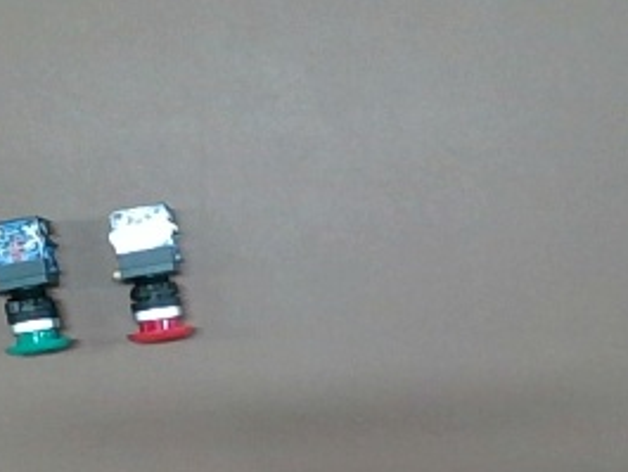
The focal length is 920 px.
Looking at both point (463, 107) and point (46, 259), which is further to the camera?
point (463, 107)

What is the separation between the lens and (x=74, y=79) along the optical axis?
557 millimetres

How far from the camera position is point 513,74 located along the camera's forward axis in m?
0.566

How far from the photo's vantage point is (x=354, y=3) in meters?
0.563

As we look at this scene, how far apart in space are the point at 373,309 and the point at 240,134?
133 mm

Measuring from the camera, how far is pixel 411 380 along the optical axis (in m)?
0.562

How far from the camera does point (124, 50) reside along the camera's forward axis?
558mm

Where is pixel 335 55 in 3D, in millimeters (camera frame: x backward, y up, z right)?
(-563, 106, 12)

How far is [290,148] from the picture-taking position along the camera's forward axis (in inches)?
22.11

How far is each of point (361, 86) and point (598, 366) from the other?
0.734 ft

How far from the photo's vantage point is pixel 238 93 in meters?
0.561

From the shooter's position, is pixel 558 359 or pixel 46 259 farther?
pixel 558 359

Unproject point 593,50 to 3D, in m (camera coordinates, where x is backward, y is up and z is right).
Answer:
(-0.568, 0.109, 0.166)

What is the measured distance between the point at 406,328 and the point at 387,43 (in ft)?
0.559

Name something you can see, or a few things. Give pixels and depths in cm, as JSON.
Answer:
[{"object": "red button", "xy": [152, 271], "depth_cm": 53.0}]

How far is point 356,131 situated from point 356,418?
0.572 feet

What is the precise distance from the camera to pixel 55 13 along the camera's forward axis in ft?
1.828
